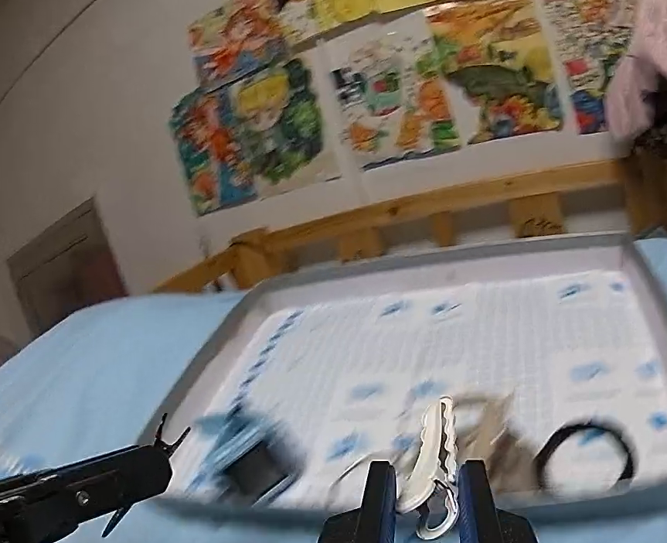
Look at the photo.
Q: Depth check: is the spot at pixel (103, 377) in front of the spot at pixel (369, 173) from the camera's point of view? Reply YES or NO.
A: YES
Q: Depth check: is the spot at pixel (434, 385) in front of the spot at pixel (116, 203) from the camera's point of view? Reply YES or NO.
A: YES
Q: Depth check: is the spot at pixel (365, 446) in front of the spot at pixel (413, 100) from the camera's point of view? Reply YES or NO.
A: YES
Q: Tell me how far it is between the spot at pixel (116, 203) and the spot at pixel (369, 173). (Unit: centimetres) Round it. Reply in plain English.
A: Just about 95 centimeters.
Q: Give the depth of the spot at pixel (72, 171) relative to the camera. (Unit: centimetres) Round it. Reply in plain English.
A: I'd estimate 164 centimeters.
Q: how far is the spot at pixel (103, 377) from the spot at pixel (72, 171) in real life
(Unit: centimetres) Round it. Reply in plain English.
A: Just about 153 centimeters.
